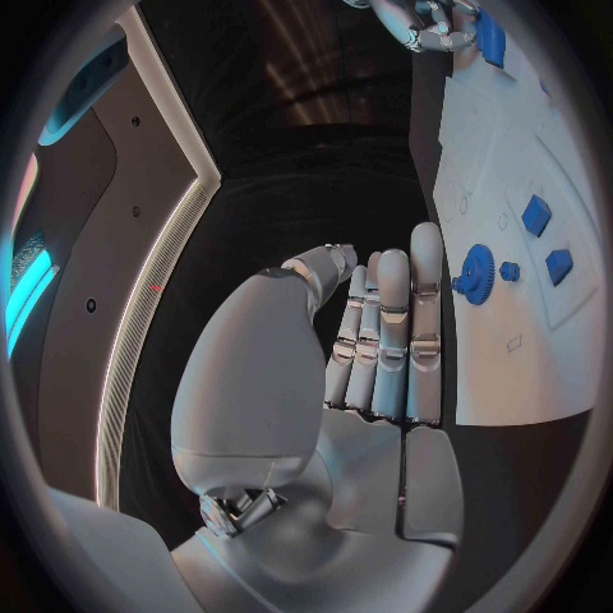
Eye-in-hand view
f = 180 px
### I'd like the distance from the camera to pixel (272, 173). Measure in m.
~1.154 meters

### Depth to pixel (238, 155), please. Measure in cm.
~126.0 centimeters

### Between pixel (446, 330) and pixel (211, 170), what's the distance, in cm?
~189.6 centimeters

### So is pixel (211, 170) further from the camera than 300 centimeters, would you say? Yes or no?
no

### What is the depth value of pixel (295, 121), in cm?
~100.7 centimeters

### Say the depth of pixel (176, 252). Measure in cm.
~115.2 centimeters

